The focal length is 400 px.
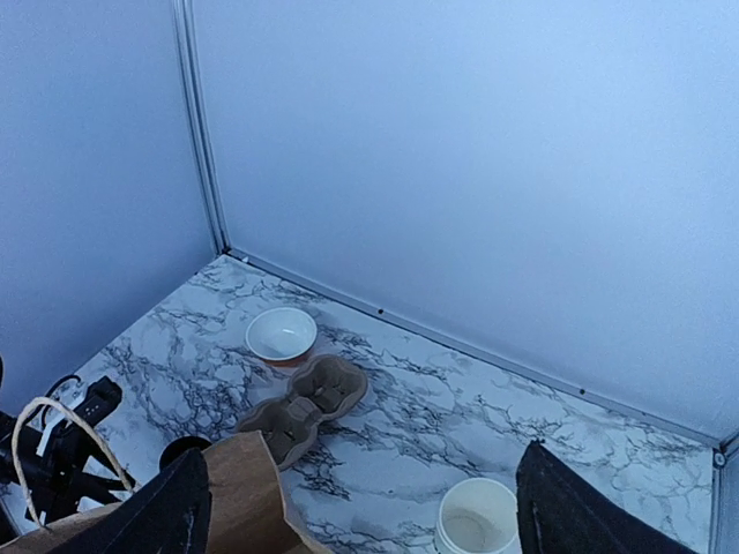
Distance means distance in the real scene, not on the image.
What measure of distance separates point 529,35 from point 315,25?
0.32 meters

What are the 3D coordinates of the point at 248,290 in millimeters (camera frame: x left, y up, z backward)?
(231, -35, -808)

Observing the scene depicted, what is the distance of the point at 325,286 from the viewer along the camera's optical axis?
824 mm

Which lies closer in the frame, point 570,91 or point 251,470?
point 251,470

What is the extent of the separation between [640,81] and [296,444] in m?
0.65

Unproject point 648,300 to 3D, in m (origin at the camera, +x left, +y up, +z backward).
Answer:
(-0.417, -0.039, -0.471)

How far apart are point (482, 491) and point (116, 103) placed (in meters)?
0.82

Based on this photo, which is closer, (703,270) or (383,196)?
(703,270)

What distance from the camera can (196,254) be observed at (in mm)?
907

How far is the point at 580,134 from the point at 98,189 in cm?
78.3

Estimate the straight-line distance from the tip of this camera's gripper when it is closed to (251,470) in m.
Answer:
0.20

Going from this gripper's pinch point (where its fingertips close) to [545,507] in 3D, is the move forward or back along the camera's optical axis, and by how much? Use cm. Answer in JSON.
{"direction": "back", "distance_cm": 1.7}

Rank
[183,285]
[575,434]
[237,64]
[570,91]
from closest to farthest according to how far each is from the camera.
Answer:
[570,91]
[575,434]
[237,64]
[183,285]

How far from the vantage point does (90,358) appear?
694 millimetres

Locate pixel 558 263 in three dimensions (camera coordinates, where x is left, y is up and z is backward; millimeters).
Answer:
(-287, 14, -529)

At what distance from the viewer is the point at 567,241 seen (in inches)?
19.90

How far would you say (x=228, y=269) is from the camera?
2.843 feet

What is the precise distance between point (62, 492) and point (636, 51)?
2.336 feet

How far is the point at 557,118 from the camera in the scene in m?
0.43

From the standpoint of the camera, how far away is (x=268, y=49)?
23.18 inches

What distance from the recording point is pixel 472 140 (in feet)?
1.66

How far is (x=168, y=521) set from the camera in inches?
2.71

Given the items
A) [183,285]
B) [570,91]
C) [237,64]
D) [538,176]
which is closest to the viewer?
[570,91]

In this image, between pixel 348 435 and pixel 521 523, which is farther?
pixel 348 435

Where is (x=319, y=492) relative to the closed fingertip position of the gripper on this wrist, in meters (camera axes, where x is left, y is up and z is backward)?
(0.056, -0.243, -0.387)

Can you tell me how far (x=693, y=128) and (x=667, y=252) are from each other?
169 millimetres

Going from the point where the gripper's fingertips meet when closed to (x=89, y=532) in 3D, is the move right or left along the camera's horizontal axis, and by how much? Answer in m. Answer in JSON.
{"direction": "left", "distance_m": 0.052}
